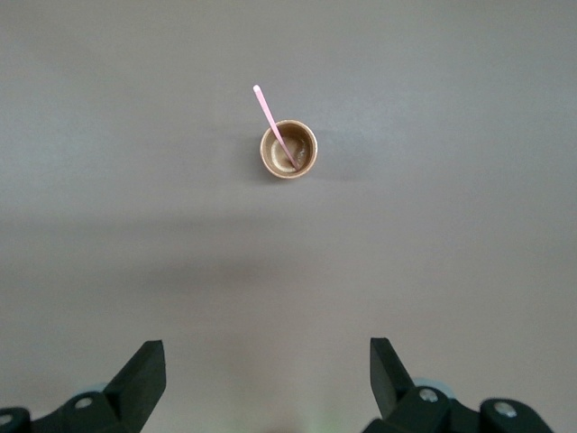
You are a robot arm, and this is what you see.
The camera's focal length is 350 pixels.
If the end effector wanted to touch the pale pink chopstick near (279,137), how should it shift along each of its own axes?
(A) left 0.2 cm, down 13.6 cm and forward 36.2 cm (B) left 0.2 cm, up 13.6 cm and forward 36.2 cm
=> B
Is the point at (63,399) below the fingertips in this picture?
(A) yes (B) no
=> A
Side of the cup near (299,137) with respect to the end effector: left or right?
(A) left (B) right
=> B
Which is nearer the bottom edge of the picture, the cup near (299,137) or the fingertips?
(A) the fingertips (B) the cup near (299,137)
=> A
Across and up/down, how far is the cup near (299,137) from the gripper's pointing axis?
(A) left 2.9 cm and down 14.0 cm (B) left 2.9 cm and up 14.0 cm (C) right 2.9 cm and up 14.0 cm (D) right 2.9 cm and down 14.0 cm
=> C
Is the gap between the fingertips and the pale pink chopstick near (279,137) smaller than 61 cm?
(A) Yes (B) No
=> A
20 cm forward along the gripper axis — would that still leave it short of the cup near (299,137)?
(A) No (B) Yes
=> B
